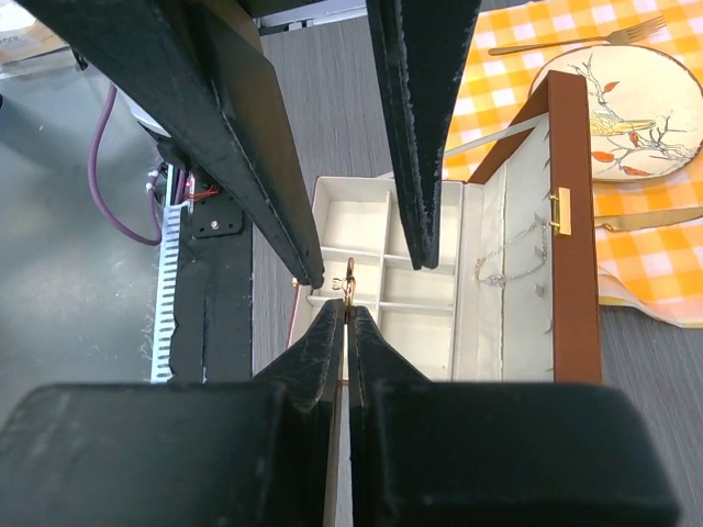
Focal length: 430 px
Is the distance from the camera to the spot at pixel <118, 447> smaller than the distance from the camera to the spot at pixel <375, 145>? Format: JSON
=> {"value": true}
Looking at this photo, what's the depth of the spot at pixel <584, 337>, in centimetres? Format: JSON
=> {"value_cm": 25.1}
How much distance separates the camera from the spot at pixel <358, 346>, in centimetres? Format: JSON
=> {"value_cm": 10.3}
What is the distance between the camera and the spot at pixel <304, 238>, in centimetres? Format: JSON
=> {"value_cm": 12.0}
Could you estimate how far the spot at pixel <32, 243> is from the camera, in centimetres? Format: JSON
=> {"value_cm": 60.8}
